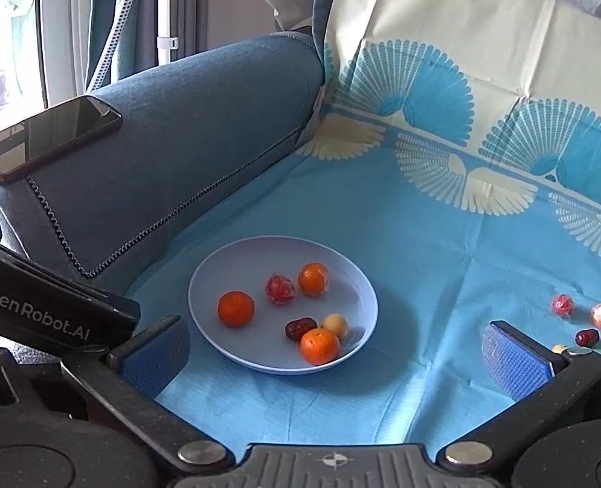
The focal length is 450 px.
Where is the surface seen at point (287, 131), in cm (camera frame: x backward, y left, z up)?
(-75.8, 2.4, 19.2)

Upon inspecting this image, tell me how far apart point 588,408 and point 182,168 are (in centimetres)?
52.1

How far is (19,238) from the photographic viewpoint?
1.159 feet

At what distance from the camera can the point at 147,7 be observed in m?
0.936

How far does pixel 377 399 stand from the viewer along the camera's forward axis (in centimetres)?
40.9

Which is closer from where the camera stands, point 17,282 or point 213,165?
point 17,282

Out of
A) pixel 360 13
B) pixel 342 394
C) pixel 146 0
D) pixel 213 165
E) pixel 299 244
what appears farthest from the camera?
pixel 146 0

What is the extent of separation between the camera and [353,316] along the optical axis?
480mm

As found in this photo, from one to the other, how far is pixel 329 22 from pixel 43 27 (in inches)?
31.33

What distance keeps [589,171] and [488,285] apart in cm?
35.8

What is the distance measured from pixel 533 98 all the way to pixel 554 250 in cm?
27.9

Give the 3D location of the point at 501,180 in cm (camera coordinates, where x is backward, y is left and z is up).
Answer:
(-74.9, -35.8, 11.1)

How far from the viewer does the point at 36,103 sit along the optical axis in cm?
109.0

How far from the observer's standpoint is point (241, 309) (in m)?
0.453

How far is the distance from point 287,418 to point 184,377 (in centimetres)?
10.6

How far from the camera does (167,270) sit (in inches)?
19.55

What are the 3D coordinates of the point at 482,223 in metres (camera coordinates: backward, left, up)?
(-0.659, -0.281, 0.029)

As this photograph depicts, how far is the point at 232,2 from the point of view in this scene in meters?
1.090

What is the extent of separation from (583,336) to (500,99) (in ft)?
1.480

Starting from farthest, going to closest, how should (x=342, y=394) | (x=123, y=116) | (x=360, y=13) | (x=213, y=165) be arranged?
1. (x=360, y=13)
2. (x=213, y=165)
3. (x=123, y=116)
4. (x=342, y=394)

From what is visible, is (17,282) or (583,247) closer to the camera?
(17,282)

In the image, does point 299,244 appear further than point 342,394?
Yes

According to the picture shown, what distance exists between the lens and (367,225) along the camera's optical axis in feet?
2.085
